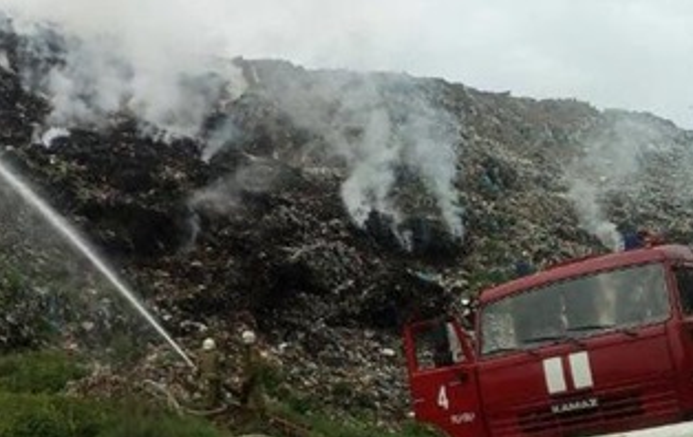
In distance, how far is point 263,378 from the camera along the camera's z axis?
642 inches

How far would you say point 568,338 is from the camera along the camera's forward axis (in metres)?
8.96

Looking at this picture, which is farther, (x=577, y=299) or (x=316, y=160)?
(x=316, y=160)

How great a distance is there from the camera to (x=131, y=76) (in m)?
27.7

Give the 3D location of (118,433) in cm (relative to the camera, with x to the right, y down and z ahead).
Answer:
(-283, 266, 1274)

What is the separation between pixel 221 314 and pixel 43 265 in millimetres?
3382

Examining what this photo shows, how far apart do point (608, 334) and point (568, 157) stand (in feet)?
87.2

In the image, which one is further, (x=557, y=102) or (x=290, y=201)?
(x=557, y=102)

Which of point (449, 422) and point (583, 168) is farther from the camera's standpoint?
point (583, 168)

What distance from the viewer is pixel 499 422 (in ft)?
30.0

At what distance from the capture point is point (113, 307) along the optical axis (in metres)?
18.2

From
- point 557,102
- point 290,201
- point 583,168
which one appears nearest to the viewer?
point 290,201

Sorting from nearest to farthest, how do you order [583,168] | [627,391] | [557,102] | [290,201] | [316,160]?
[627,391] < [290,201] < [316,160] < [583,168] < [557,102]

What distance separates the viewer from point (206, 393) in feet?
49.2

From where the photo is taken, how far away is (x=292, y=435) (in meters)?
14.5

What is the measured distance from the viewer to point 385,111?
30319 millimetres

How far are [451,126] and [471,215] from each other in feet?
21.1

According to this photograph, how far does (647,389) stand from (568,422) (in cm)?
70

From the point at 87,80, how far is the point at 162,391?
14.1m

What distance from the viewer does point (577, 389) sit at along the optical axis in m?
8.73

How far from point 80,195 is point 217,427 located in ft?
28.2

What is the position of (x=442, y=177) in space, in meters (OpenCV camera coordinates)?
(2.45, -1.04, 26.99)

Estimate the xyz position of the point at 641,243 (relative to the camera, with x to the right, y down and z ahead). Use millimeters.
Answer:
(2708, 235, 9816)
